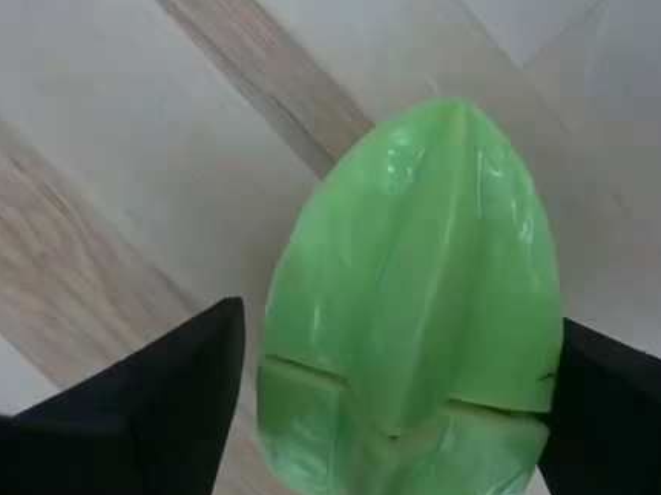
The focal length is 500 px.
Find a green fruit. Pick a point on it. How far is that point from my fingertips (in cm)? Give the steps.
Where the fingertips would meet: at (365, 316), depth ≈ 11.0 cm
Green fruit: at (414, 290), depth ≈ 7.7 cm
Ahead = object depth - fingertip depth = 7.7 - 11.0 = -3.3 cm
Right of the fingertips ≈ 0.5 cm
Down from the fingertips ≈ -1.0 cm
Distance = √(ahead² + right² + down²) = √((-3.3)² + 0.5² + (-1.0)²) = 3.5 cm
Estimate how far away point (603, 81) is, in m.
0.090
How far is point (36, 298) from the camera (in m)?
0.120
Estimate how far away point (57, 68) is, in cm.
10.3
